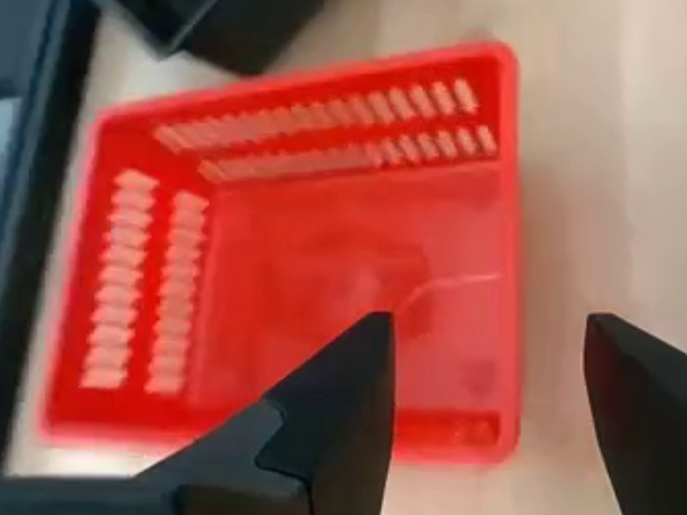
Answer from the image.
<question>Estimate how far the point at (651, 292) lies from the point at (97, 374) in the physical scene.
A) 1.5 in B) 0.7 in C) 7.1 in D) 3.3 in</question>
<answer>C</answer>
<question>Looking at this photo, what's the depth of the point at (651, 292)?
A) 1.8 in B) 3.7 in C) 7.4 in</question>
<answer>C</answer>
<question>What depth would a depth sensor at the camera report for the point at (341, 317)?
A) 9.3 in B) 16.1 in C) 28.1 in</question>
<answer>A</answer>
